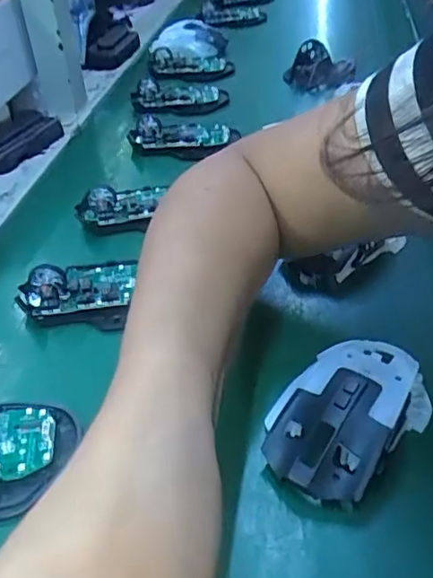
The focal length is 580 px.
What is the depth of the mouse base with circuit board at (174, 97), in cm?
70.5
